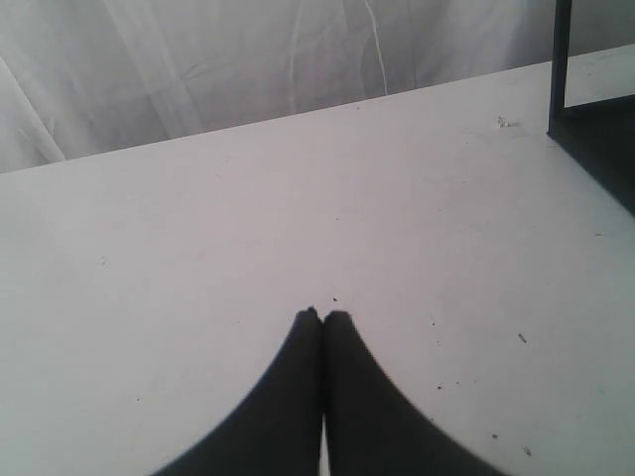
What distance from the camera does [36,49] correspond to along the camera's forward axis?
2.635ft

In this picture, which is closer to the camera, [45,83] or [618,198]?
[618,198]

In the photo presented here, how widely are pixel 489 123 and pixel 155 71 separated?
548 mm

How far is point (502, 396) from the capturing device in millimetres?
298

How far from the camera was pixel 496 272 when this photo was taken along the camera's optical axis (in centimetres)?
39.0

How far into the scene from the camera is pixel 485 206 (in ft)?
1.525

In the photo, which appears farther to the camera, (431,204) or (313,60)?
(313,60)

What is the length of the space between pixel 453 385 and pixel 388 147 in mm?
352

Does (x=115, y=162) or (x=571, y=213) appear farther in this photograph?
(x=115, y=162)

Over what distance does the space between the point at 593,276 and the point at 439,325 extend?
124 millimetres

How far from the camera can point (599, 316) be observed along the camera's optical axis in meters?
0.337

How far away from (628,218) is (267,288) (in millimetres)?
311

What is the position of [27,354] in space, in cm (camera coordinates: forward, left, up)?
(41.8, 24.4, -11.7)

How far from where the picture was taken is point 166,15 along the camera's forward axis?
0.771 m

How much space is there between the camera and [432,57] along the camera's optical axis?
792 mm

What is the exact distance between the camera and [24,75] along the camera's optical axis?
82.4 cm

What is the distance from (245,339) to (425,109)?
42.9 centimetres

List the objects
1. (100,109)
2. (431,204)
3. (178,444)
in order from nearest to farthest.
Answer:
(178,444)
(431,204)
(100,109)

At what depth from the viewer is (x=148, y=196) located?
24.75 inches

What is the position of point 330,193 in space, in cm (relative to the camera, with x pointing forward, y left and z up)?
(54.2, -1.7, 2.5)

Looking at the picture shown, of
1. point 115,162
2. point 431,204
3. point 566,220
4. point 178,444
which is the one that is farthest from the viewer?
point 115,162

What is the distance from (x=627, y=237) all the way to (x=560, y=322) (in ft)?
0.378

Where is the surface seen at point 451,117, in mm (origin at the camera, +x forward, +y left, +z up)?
(634, -176, 128)
